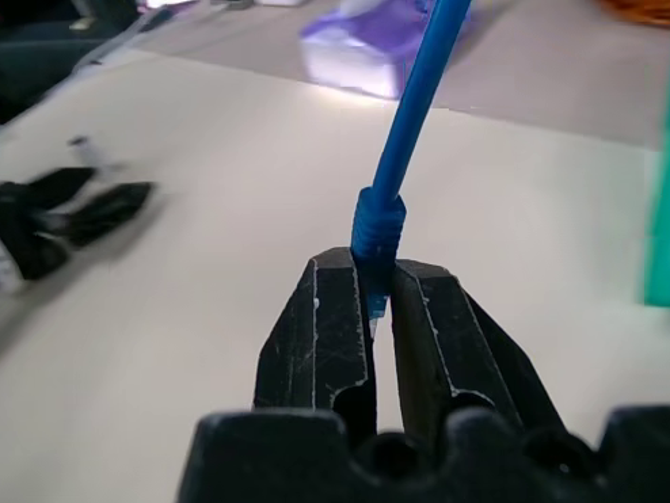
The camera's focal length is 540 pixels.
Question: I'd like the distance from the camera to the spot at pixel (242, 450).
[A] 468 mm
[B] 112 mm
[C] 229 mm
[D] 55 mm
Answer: D

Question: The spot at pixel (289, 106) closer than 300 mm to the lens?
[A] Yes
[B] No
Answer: B

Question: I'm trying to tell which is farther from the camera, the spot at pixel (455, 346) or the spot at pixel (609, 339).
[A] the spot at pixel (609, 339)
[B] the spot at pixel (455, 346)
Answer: A

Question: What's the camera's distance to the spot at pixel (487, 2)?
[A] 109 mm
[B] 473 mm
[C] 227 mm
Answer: B

